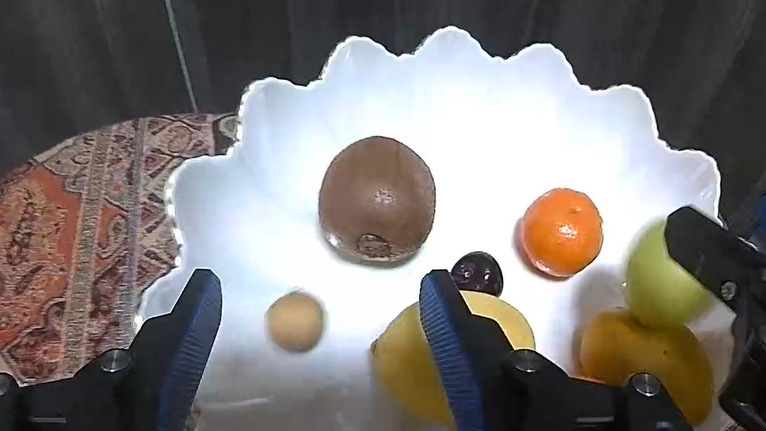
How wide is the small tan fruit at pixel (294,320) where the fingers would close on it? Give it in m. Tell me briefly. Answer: The small tan fruit at pixel (294,320) measures 0.026 metres across.
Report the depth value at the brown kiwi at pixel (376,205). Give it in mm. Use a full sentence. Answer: The brown kiwi at pixel (376,205) lies at roughly 183 millimetres from the camera.
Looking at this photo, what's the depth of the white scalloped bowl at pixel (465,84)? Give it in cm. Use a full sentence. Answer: Seen from the camera, the white scalloped bowl at pixel (465,84) lies at a depth of 24.3 centimetres.
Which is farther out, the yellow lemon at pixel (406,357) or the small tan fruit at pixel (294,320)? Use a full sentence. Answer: Between the yellow lemon at pixel (406,357) and the small tan fruit at pixel (294,320), the more distant from the lens is the small tan fruit.
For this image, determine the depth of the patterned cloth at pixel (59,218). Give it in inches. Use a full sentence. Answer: In camera coordinates, the patterned cloth at pixel (59,218) has a depth of 9.4 inches.
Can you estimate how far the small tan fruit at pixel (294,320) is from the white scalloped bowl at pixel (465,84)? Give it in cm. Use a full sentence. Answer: The distance separating the white scalloped bowl at pixel (465,84) and the small tan fruit at pixel (294,320) is roughly 16.5 centimetres.
